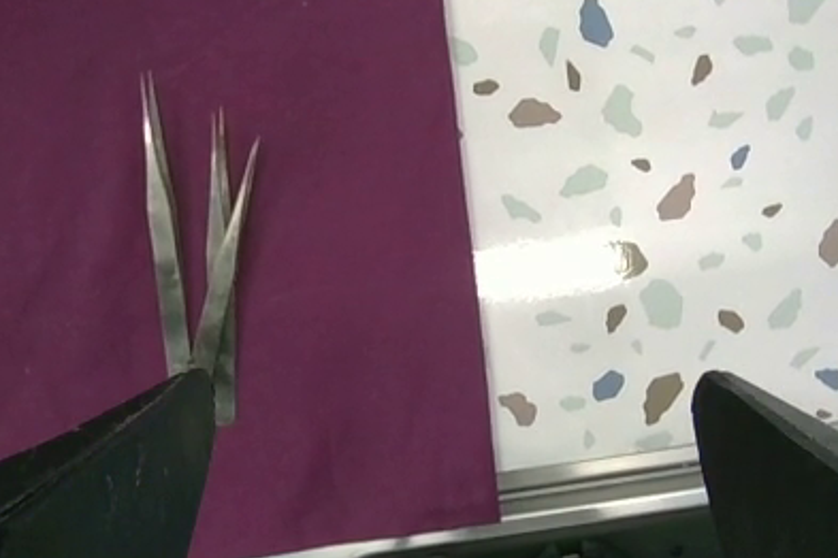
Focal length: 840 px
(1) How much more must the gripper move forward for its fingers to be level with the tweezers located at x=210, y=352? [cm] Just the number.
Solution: 12.1
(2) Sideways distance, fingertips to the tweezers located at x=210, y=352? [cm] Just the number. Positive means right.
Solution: -10.3
